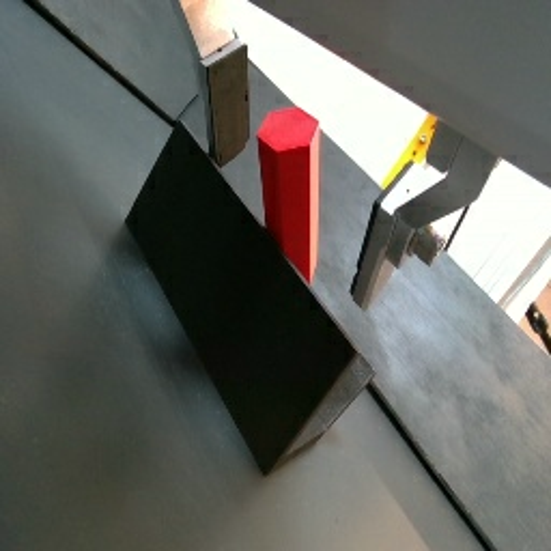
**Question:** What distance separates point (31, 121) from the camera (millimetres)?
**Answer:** around 167 millimetres

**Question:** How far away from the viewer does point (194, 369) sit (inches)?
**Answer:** around 5.3 inches

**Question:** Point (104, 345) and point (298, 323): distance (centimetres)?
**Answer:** around 6.5 centimetres

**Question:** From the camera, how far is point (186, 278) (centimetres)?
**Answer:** around 15.0 centimetres

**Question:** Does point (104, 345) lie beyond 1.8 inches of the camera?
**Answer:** yep

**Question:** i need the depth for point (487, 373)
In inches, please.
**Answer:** around 13.8 inches

